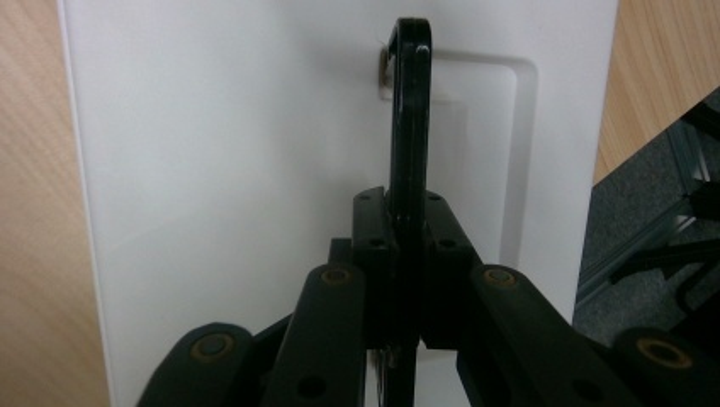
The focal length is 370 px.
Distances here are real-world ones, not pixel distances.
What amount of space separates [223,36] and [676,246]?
129.3 centimetres

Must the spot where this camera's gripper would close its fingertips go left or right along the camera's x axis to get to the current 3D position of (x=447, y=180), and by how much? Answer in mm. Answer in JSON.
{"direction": "right", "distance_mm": 39}

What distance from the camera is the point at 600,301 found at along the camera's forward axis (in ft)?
3.432

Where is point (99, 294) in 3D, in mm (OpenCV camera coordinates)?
(-120, 42, 169)

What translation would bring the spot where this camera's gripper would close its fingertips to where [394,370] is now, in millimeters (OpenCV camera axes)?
(-1, 32, -27)

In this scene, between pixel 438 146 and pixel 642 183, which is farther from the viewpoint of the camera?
pixel 642 183

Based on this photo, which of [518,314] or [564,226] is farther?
[564,226]

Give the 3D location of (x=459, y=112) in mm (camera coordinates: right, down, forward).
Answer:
(53, -48, 195)

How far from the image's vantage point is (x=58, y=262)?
0.532 ft

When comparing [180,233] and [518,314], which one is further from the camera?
[180,233]

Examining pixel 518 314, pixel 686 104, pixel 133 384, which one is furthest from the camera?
pixel 686 104

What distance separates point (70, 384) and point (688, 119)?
1337 mm

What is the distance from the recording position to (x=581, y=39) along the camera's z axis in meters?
0.204

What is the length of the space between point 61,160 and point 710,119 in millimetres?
1307

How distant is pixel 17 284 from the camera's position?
0.521 feet

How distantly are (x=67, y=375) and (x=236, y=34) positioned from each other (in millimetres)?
176

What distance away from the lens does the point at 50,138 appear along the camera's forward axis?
154 millimetres

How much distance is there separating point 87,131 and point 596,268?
1.188 meters

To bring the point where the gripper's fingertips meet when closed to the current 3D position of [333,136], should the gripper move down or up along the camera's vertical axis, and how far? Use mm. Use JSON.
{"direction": "up", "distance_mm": 40}

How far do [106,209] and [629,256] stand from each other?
1266 mm

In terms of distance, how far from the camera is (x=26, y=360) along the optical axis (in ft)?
0.538

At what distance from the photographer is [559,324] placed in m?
0.060

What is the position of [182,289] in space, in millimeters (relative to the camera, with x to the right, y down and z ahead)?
(-86, 42, 178)

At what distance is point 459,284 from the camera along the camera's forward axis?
0.260 feet

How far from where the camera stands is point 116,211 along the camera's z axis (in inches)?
6.49

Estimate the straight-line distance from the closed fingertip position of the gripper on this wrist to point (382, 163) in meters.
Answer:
0.083

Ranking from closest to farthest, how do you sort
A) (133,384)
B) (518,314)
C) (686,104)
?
(518,314)
(133,384)
(686,104)
